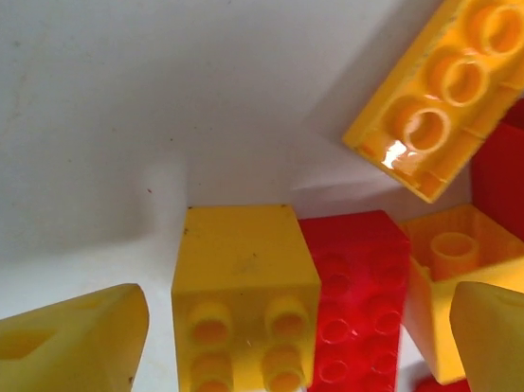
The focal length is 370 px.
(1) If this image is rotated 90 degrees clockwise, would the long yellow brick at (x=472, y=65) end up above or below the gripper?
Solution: below
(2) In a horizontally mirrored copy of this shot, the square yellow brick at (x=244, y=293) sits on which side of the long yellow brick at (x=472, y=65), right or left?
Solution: right
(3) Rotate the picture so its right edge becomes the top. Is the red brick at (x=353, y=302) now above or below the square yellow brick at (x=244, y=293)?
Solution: above
